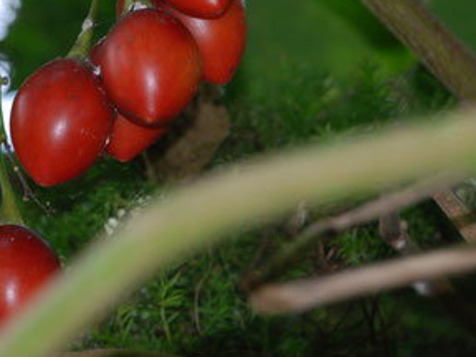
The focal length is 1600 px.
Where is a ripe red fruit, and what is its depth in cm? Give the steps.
Position in the image: (60, 121)
Edges: (45, 185), (75, 60)
Apparent span = √((75 - 45)² + (185 - 60)²) = 129 px
Actual span ≈ 5.9 cm
Depth = focal length · actual span / apparent span = 1600 · 5.9 / 129 = 73.2 cm
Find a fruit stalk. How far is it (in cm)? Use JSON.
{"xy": [0, 126], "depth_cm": 79.5}
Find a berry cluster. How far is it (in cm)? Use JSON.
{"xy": [86, 99], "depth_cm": 73.1}
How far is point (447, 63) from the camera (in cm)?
85.6
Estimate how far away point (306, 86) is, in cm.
94.7
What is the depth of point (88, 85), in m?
0.74
